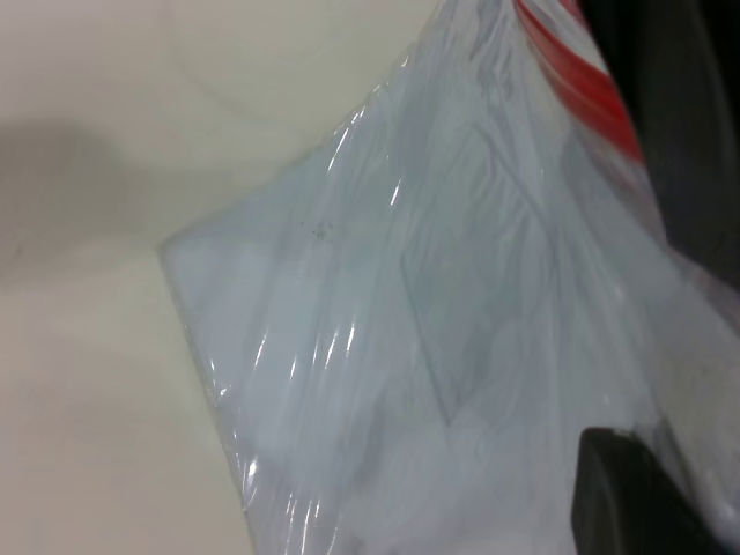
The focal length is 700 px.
Comparing the spot at pixel <145, 134> and the spot at pixel <91, 438>, the more distant object is the spot at pixel <145, 134>.
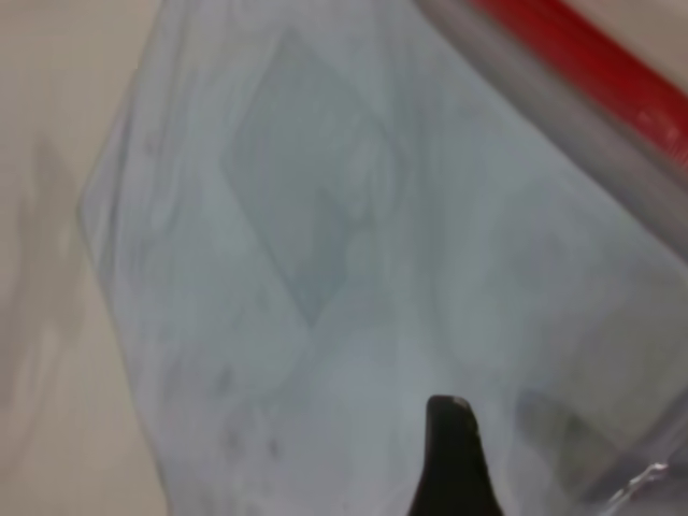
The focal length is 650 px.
Comparing the spot at pixel <232, 17> and the spot at pixel <521, 146>, the more distant object is the spot at pixel <232, 17>.
